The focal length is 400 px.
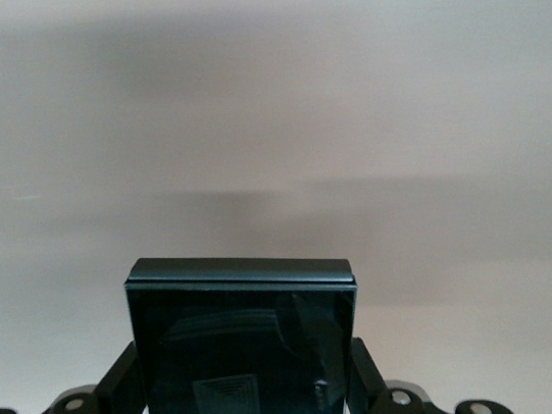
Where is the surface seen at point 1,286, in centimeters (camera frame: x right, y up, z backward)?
(-17.7, -5.1, -25.1)

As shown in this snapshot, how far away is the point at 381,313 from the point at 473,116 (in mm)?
132

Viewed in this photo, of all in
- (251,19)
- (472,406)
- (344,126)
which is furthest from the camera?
(344,126)

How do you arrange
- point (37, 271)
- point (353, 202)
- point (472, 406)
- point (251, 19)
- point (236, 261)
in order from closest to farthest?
point (472, 406) → point (236, 261) → point (251, 19) → point (353, 202) → point (37, 271)

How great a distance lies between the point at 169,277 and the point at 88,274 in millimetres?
147

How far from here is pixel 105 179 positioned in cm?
21.4

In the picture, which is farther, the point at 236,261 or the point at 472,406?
the point at 236,261

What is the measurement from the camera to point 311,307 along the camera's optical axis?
0.127 metres

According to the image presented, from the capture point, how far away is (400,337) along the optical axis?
0.862 ft

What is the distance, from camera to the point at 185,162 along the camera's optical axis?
0.208m

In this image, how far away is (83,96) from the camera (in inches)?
7.57

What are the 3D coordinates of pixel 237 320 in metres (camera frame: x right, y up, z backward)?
(-0.013, -0.037, -0.130)

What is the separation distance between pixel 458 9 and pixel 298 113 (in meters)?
0.082

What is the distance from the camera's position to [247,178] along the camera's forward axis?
0.693 ft

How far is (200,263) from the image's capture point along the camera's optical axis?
0.133 m

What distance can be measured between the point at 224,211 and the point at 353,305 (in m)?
0.112

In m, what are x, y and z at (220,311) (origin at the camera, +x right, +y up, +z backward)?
(-0.018, -0.034, -0.128)

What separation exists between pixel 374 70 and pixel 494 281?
0.150m

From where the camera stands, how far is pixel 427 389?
0.942 feet

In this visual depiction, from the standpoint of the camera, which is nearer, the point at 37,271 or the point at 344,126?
the point at 344,126

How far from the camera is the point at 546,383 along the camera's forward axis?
0.922 ft

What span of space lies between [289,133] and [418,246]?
10.1 cm

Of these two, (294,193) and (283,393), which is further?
(294,193)
